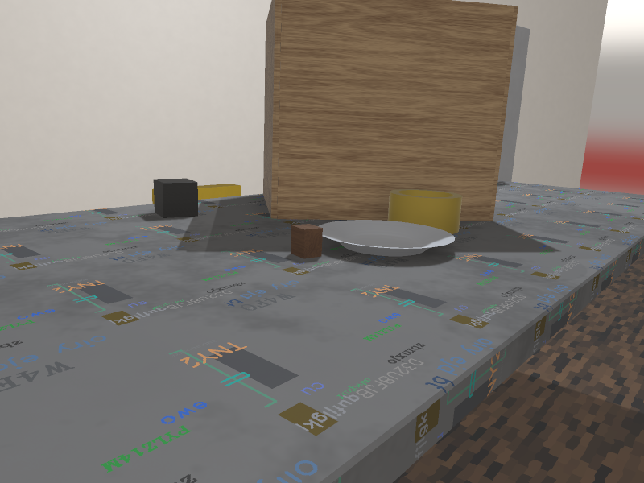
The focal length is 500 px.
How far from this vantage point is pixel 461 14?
695 mm

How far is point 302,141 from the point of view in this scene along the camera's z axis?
699 millimetres

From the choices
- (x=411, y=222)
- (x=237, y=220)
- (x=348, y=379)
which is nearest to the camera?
(x=348, y=379)

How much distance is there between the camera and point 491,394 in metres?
1.48

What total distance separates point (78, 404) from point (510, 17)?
723 mm

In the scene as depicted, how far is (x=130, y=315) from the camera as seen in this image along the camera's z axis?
340 mm

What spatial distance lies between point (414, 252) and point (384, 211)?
21.7cm

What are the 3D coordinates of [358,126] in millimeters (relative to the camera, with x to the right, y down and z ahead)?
(52, -162, 707)

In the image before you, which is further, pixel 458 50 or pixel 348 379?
pixel 458 50

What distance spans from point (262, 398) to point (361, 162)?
520mm

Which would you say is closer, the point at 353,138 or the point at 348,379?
the point at 348,379

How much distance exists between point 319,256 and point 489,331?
0.22 meters

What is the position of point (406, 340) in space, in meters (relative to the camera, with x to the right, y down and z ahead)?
(0.054, 0.063, 0.318)

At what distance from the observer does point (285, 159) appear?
0.70 meters

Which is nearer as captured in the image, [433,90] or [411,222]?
[411,222]

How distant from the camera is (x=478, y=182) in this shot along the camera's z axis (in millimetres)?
754

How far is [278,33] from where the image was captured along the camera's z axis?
66.6 cm

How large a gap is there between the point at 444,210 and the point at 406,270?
19.4 cm

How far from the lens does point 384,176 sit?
729 millimetres

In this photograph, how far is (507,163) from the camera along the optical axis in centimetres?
187.4

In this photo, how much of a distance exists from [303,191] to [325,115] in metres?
0.11

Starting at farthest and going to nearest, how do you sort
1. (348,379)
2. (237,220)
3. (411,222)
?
(237,220)
(411,222)
(348,379)

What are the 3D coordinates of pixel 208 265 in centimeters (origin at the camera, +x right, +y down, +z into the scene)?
(-10.7, 2.2, 46.8)
